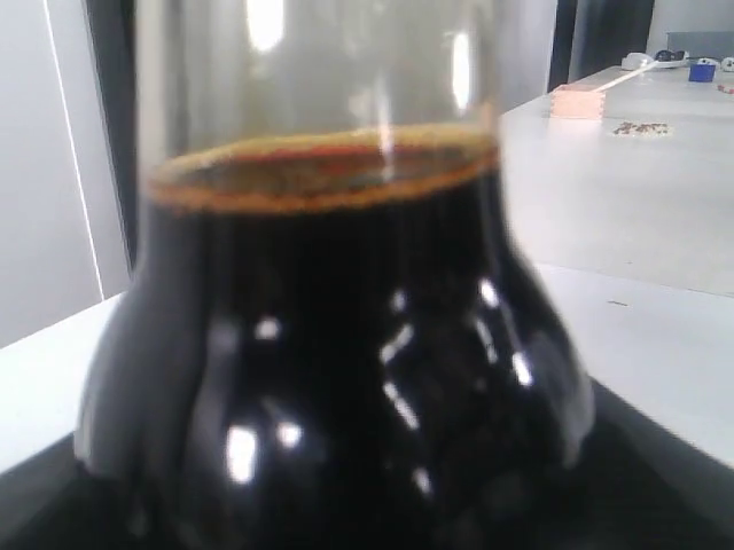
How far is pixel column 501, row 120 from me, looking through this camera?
129.1 centimetres
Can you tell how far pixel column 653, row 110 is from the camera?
137.0 centimetres
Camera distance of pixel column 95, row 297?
99.3 centimetres
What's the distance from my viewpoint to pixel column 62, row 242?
90.9 centimetres
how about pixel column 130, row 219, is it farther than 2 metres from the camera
no
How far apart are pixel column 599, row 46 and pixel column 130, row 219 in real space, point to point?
290.1 centimetres
